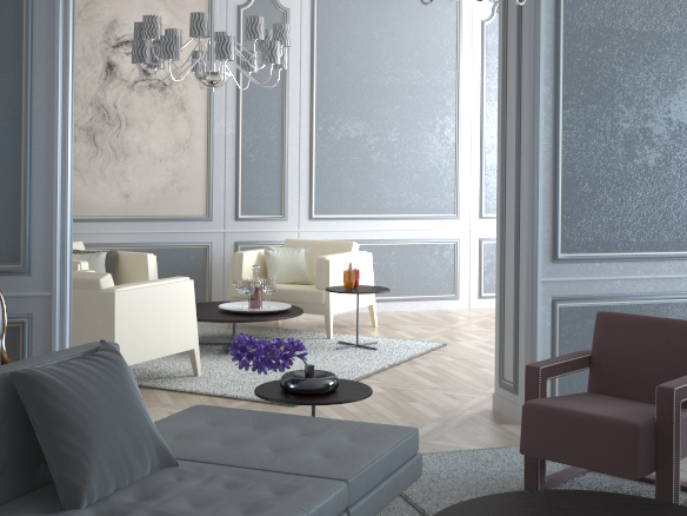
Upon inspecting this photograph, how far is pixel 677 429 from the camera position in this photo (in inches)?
136

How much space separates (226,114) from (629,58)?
384 cm

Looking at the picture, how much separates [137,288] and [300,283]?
237 cm

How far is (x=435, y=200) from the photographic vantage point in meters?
8.52

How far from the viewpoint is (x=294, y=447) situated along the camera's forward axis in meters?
3.07

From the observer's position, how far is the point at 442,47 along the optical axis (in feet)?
27.7

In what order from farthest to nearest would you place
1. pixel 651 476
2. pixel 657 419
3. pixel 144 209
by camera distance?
pixel 144 209
pixel 651 476
pixel 657 419

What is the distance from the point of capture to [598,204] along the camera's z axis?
15.9ft

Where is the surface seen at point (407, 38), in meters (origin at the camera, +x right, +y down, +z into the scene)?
(0.52, -1.78, 8.33)

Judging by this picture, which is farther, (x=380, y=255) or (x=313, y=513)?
(x=380, y=255)

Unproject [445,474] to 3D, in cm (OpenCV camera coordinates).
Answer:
(39, 81, 404)

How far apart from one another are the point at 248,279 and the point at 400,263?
60.0 inches

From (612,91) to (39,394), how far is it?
3222 millimetres

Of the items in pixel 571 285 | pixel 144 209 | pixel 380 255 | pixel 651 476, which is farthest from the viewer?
pixel 380 255

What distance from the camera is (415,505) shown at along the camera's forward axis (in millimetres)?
3682

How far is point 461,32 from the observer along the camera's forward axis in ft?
27.8

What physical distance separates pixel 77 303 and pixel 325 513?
9.97 feet

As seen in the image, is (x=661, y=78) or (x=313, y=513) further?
(x=661, y=78)

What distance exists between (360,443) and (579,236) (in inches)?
83.1

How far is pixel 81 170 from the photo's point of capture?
25.1 feet

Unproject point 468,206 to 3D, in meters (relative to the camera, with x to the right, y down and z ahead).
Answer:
(1.04, -0.43, 8.62)

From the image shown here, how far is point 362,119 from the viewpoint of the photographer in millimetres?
8277

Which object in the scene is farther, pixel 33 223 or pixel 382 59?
pixel 382 59
